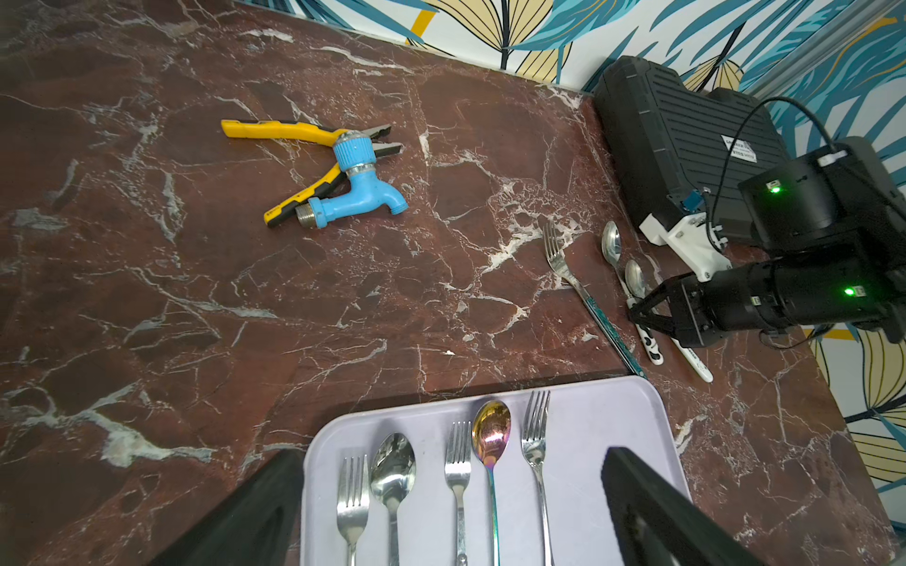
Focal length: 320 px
Looking down the gripper's axis, the fingertips are behind the ornate silver fork near (457, 468) by 120 mm.
Laterally, the spoon near (394, 458) lies away from the gripper tips by 45 mm to the left.
Getting the TCP in line with the ornate silver fork near (457, 468) takes 5 mm to the right and 179 mm down.
Ignoring sideways offset, the spoon near (394, 458) is ahead of the fingertips along the gripper's pointing direction by 101 mm.
